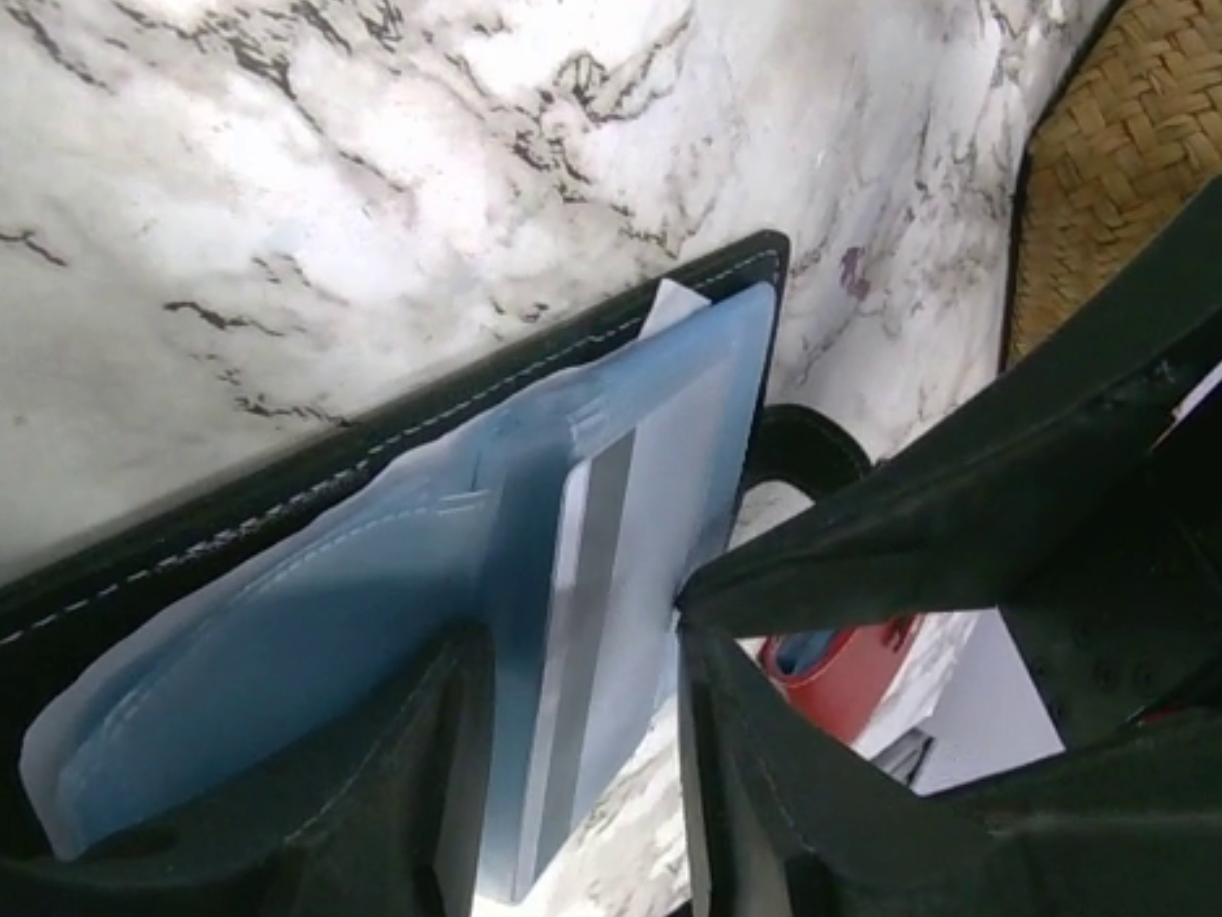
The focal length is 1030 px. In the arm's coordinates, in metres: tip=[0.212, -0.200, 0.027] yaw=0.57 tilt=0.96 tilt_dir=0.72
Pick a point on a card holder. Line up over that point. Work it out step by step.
Card holder: pixel (178, 566)
Going straight down, the gripper lands at: (556, 635)
Gap right in the image ≈ -0.042 m
Gap up in the image ≈ 0.045 m
Image right, in the arm's axes = (cos(yaw), sin(yaw)) = (cos(0.57), sin(0.57)) = (0.842, 0.540)
Image up, in the arm's axes = (-sin(yaw), cos(yaw)) = (-0.540, 0.842)
Move = gap right × image right + gap up × image up = -0.042 × (0.842, 0.540) + 0.045 × (-0.540, 0.842) = (-0.060, 0.015) m
Target = tip + move = (0.212, -0.200) + (-0.060, 0.015) = (0.152, -0.185) m
Length of the move = √((-0.060)² + 0.015²) = 0.062 m
Lined up before the move (within 0.02 m)? 0.062 ≥ 0.02, so no
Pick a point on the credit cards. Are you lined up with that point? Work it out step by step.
Credit cards: pixel (626, 535)
Going straight down, the gripper lands at: (556, 635)
Gap right in the image ≈ 0.019 m
Gap up in the image ≈ 0.006 m
Image right, in the arm's axes = (cos(yaw), sin(yaw)) = (cos(0.57), sin(0.57)) = (0.842, 0.540)
Image up, in the arm's axes = (-sin(yaw), cos(yaw)) = (-0.540, 0.842)
Move = gap right × image right + gap up × image up = 0.019 × (0.842, 0.540) + 0.006 × (-0.540, 0.842) = (0.013, 0.015) m
Target = tip + move = (0.212, -0.200) + (0.013, 0.015) = (0.225, -0.185) m
Length of the move = √(0.013² + 0.015²) = 0.01985 m
Lined up (within 0.02 m)? 0.01985 < 0.02, so yes
